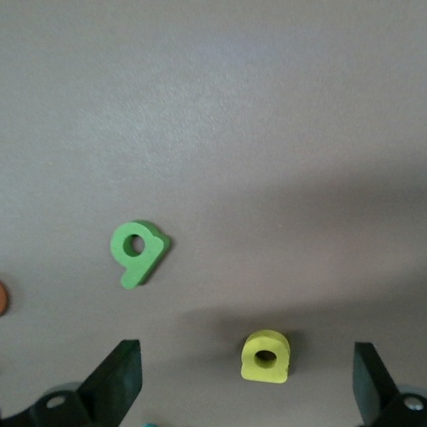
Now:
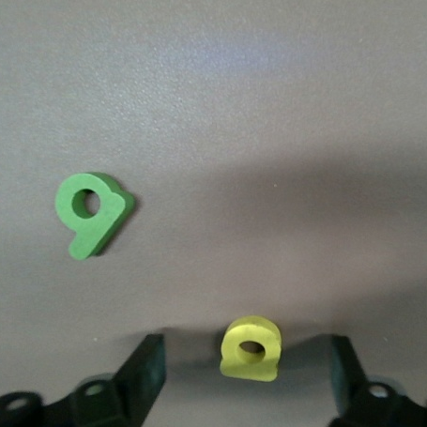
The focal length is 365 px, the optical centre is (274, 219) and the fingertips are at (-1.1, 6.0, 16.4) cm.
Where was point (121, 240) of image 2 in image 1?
[160, 272]
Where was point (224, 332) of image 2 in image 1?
[243, 344]
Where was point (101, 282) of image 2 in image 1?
[145, 306]
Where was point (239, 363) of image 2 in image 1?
[256, 369]
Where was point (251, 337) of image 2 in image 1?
[265, 347]
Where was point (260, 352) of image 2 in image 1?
[273, 359]
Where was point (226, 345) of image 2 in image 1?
[245, 354]
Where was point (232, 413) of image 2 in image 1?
[252, 410]
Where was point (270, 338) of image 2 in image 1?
[280, 347]
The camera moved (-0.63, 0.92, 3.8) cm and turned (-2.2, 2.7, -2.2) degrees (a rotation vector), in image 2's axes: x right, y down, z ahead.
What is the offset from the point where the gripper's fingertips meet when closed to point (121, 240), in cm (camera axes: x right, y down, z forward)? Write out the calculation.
In image 1: (160, 272)
Lens distortion: small
Corrected for the turn = (160, 272) rotated by (2.2, -2.7, 2.2) degrees = (140, 254)
Parallax in x = 140 - 121 = 19 px
Pixels from centre = 140 - 274 = -134 px
Depth = (focal length × move right - pixels from centre × move ahead) / parallax = (365 × (-0.63) - (-134) × 3.8) / 19 = (-229.95 - (-509.2)) / 19 = 279.25 / 19 = 14.7 cm
Right of the camera = (x - centre x) × depth / focal length = (121 - 274) × 14.7 / 365 = -6.2 cm
Down from the camera = (y - centre y) × depth / focal length = (240 - 219) × 14.7 / 365 = 0.8 cm
Offset = (right, down, depth) - fingertips = (-6.2, 0.8, 14.7) - (-1.1, 6.0, 16.4) = (-5.1, -5.2, -1.7) cm
Between the fingers? no
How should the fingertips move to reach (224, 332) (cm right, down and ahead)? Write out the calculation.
In image 1: (243, 344)
Lens distortion: small
Corrected for the turn = (243, 344) rotated by (2.2, -2.7, 2.2) degrees = (222, 328)
Parallax in y = 328 - 332 = -4 px, too small to triangulate
Depth by eye ≈ 15.4 cm
Right of the camera = (x - centre x) × depth / focal length = (224 - 274) × 15.4 / 365 = -2.1 cm
Down from the camera = (y - centre y) × depth / focal length = (332 - 219) × 15.4 / 365 = 4.8 cm
Offset = (right, down, depth) - fingertips = (-2.1, 4.8, 15.4) - (-1.1, 6.0, 16.4) = (-1.0, -1.2, -1.0) cm
Between the fingers? maybe
